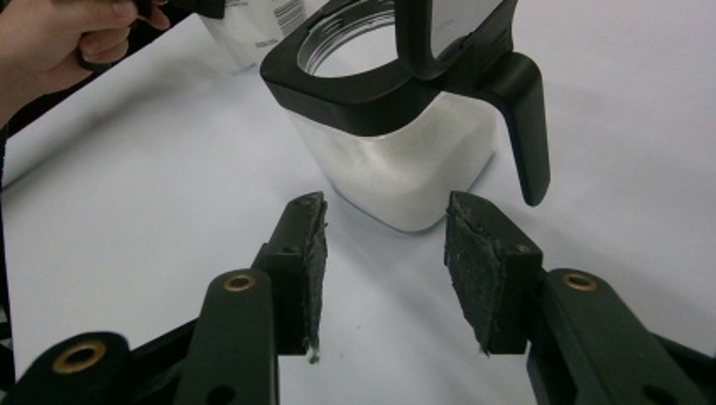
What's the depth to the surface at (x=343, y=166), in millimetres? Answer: 157 mm
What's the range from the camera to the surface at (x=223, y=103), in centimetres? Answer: 30.7 cm
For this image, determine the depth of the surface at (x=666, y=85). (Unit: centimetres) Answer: 17.6 cm
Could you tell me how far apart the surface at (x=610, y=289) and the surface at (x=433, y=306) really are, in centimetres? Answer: 8.8 cm
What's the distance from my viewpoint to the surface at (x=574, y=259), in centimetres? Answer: 14.2 cm
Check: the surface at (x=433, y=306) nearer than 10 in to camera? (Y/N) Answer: Y
